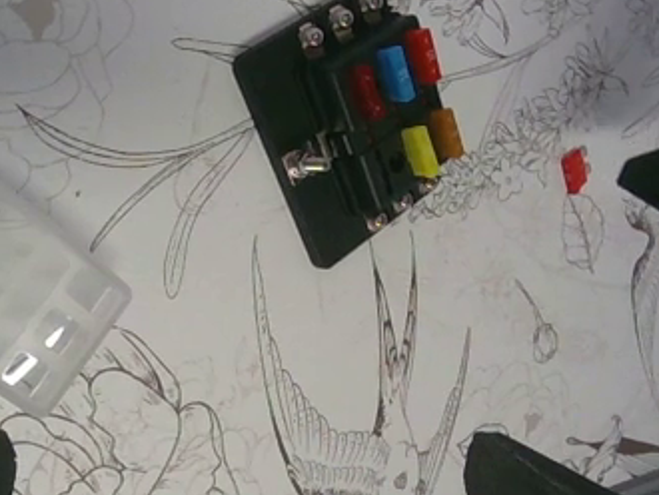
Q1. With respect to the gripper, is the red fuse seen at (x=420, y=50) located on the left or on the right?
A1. right

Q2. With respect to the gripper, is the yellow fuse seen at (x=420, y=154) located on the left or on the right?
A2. right

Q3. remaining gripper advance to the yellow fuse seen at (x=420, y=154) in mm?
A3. 156 millimetres

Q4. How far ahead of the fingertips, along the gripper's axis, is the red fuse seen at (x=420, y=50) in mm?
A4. 175 millimetres

